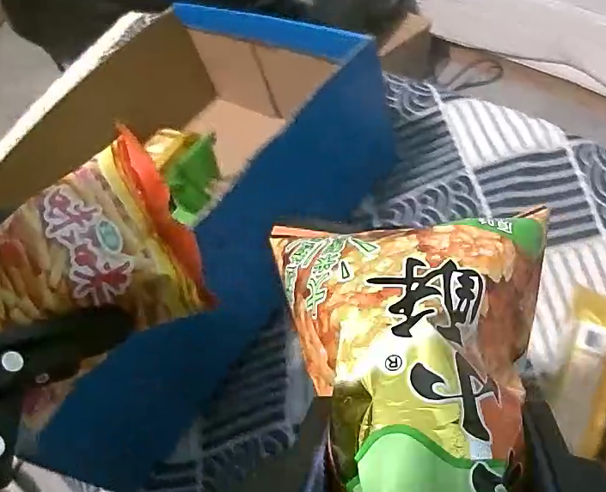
The spot at <226, 229> is at a depth of 25.5 centimeters.
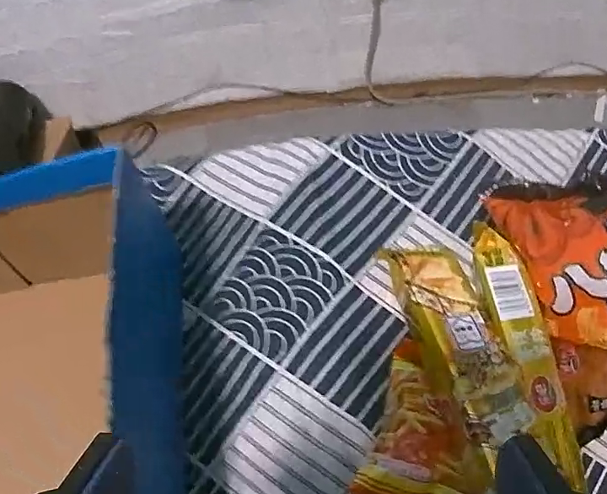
The spot at <373, 469> is at a depth of 21.0 centimeters.
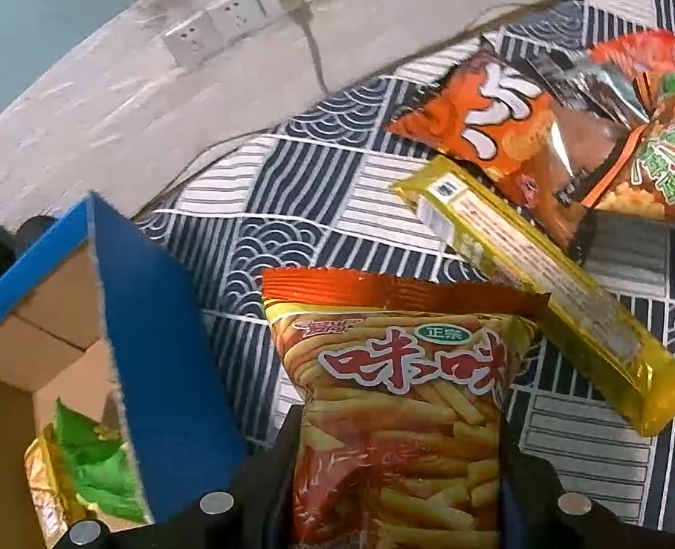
The spot at <589, 526> is at a depth of 6.2 centimeters.
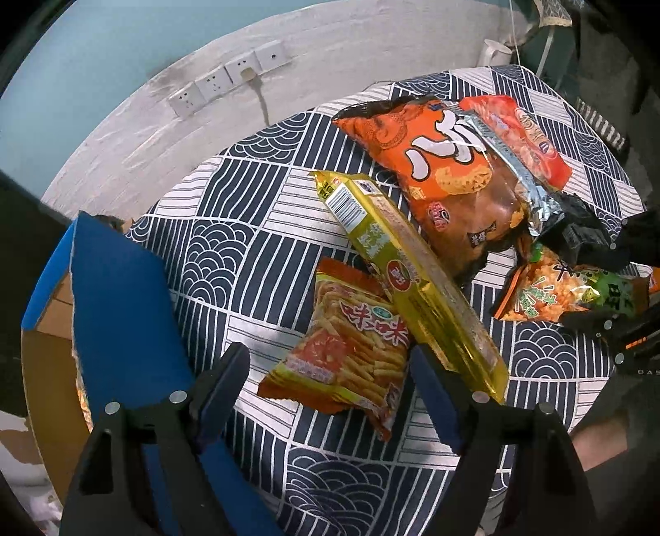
The spot at <156, 103> is at a depth of 38.6 centimeters.
